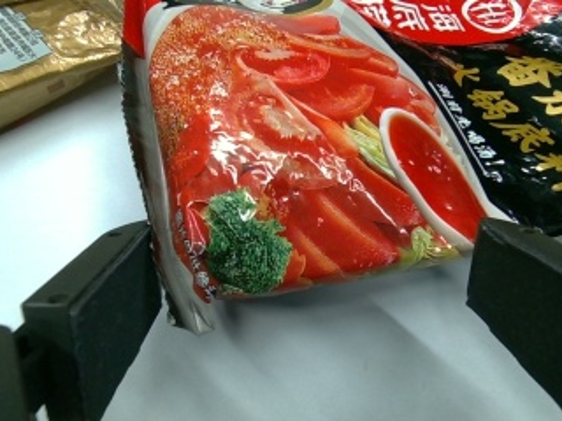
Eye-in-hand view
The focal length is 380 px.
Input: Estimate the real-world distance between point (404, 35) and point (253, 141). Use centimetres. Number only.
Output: 10.4
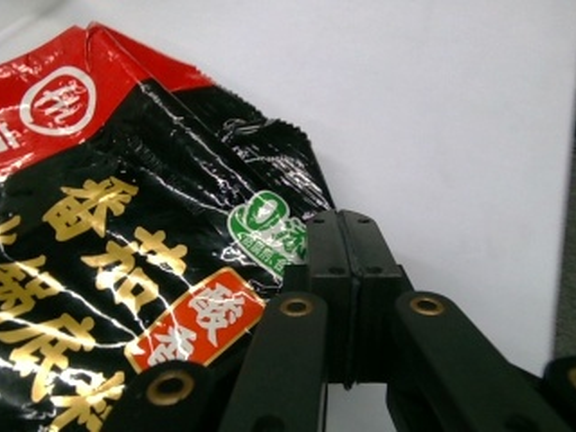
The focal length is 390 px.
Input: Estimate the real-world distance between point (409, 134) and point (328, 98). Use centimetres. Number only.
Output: 4.0
